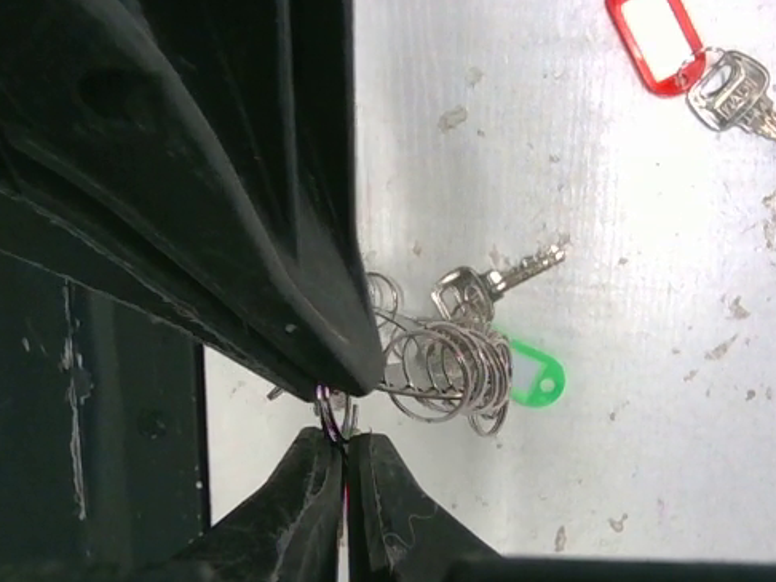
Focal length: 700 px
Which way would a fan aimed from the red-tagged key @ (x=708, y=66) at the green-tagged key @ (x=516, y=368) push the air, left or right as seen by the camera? left
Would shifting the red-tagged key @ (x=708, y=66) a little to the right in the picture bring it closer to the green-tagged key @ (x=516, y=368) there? no
